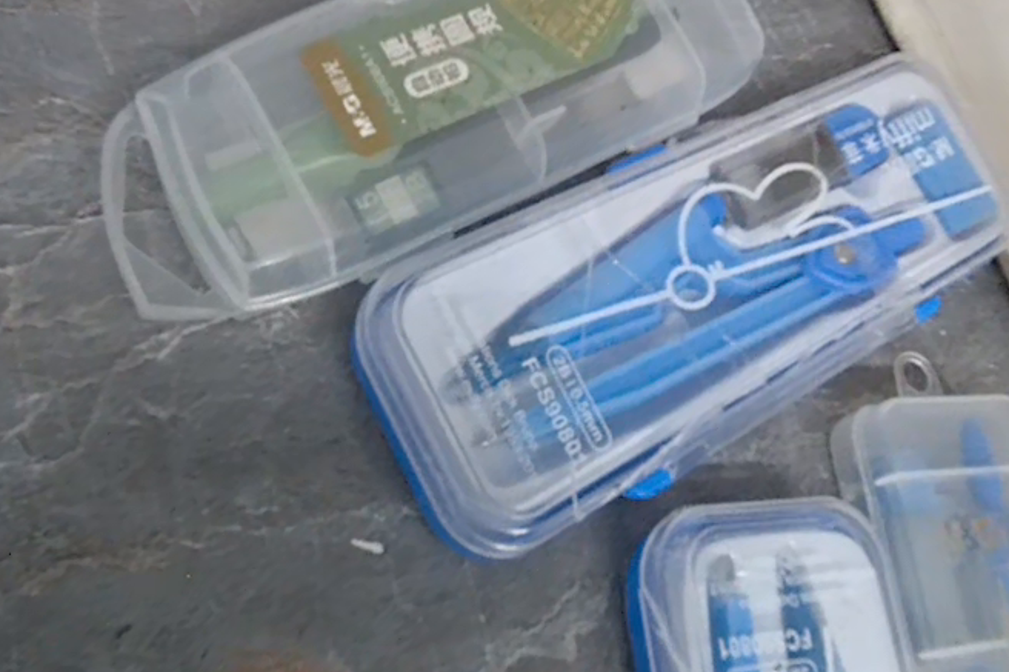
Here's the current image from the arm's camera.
[request] What's the grasp width for the blue case at 634,317? (in cm) Digits only.
[reply] 5.3
